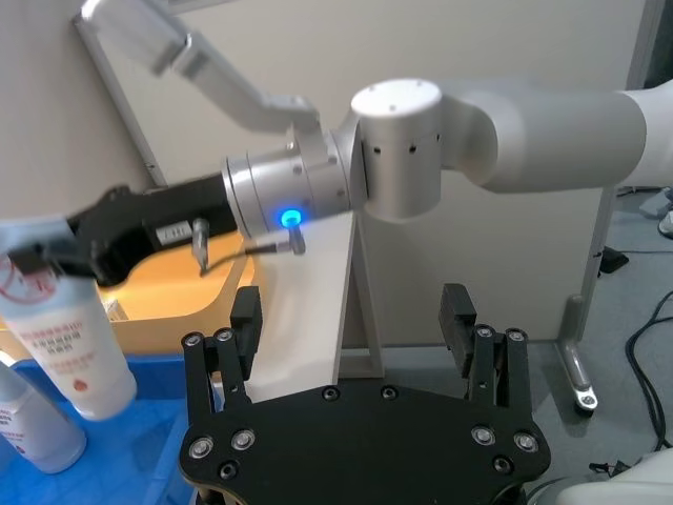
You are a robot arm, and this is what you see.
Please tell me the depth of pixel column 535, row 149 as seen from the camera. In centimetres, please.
28.6 cm
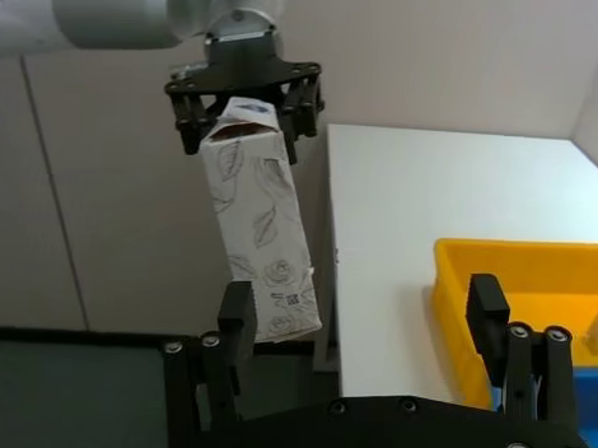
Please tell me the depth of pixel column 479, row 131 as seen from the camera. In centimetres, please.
98.9 cm
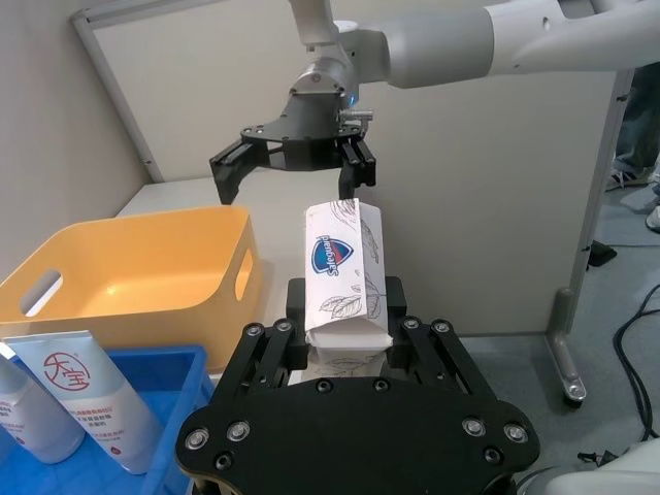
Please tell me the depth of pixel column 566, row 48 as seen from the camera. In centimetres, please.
39.7 cm
